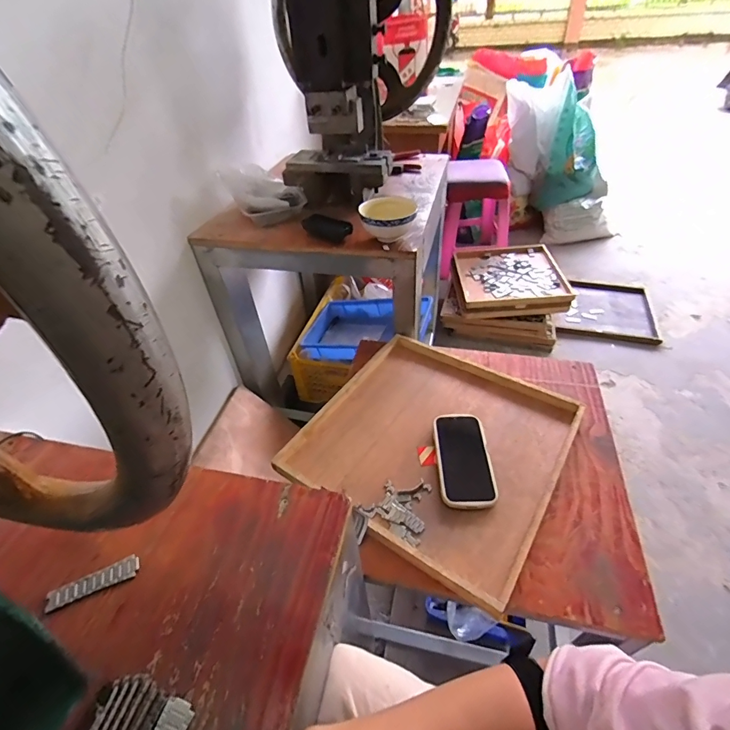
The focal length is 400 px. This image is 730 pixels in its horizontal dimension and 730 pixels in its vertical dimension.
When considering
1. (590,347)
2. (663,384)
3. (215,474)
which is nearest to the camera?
(215,474)

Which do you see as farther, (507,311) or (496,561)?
(507,311)

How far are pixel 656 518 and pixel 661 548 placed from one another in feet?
0.251

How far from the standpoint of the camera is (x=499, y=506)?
0.604 metres

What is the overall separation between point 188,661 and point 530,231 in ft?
8.046

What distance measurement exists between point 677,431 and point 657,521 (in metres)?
0.372

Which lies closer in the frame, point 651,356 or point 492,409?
point 492,409

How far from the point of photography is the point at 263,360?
118.1cm

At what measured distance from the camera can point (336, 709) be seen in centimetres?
37.5

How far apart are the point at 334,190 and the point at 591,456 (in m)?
0.744

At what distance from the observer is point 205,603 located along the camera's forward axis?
13.72 inches

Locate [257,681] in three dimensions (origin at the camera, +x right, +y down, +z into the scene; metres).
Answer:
(-0.082, 0.242, 0.307)

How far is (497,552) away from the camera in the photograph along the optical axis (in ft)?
1.816

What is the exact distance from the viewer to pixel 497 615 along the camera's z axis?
0.501 meters

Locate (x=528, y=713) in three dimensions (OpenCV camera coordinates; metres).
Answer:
(0.111, 0.238, 0.274)

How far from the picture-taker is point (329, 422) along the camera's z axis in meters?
0.737

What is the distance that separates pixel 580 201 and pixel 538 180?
279mm

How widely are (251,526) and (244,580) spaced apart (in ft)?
0.160

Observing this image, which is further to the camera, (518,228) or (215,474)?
(518,228)

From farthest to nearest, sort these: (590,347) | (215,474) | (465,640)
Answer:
(590,347)
(465,640)
(215,474)

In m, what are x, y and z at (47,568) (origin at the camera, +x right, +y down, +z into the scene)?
(-0.305, 0.195, 0.385)

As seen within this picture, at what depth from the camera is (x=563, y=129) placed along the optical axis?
2.050 meters

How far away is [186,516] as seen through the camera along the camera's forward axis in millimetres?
407
